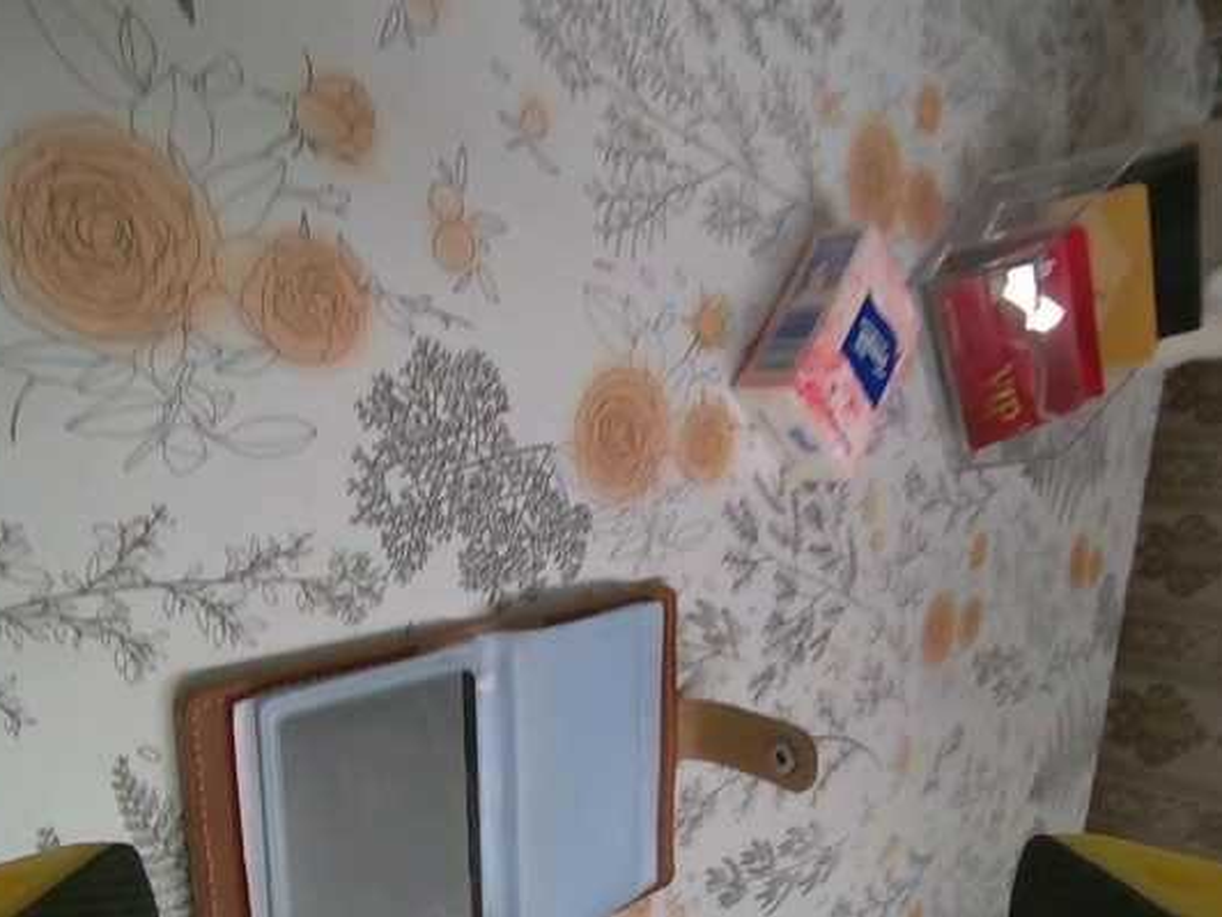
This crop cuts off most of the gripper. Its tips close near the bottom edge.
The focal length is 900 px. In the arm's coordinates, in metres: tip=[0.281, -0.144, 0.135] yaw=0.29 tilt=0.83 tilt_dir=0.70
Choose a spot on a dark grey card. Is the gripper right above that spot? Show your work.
Dark grey card: pixel (368, 856)
Where the gripper would land: (147, 665)
Error right in the picture ≈ 0.043 m
Error up in the picture ≈ -0.053 m
Picture right, in the arm's axes = (cos(yaw), sin(yaw)) = (cos(0.29), sin(0.29)) = (0.958, 0.286)
Picture up, in the arm's axes = (-sin(yaw), cos(yaw)) = (-0.286, 0.958)
Move = error right × picture right + error up × picture up = 0.043 × (0.958, 0.286) + (-0.053) × (-0.286, 0.958) = (0.056, -0.038) m
Target = tip + move = (0.281, -0.144) + (0.056, -0.038) = (0.337, -0.182) m
Distance to move = √(0.056² + (-0.038)²) = 0.068 m
Lined up (within 0.02 m)? 0.068 ≥ 0.02, so no
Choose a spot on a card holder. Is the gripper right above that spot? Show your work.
Card holder: pixel (442, 851)
Where the gripper would land: (147, 665)
Error right in the picture ≈ 0.064 m
Error up in the picture ≈ -0.060 m
Picture right, in the arm's axes = (cos(yaw), sin(yaw)) = (cos(0.29), sin(0.29)) = (0.958, 0.286)
Picture up, in the arm's axes = (-sin(yaw), cos(yaw)) = (-0.286, 0.958)
Move = error right × picture right + error up × picture up = 0.064 × (0.958, 0.286) + (-0.060) × (-0.286, 0.958) = (0.078, -0.039) m
Target = tip + move = (0.281, -0.144) + (0.078, -0.039) = (0.359, -0.183) m
Distance to move = √(0.078² + (-0.039)²) = 0.087 m
Lined up (within 0.02 m)? 0.087 ≥ 0.02, so no
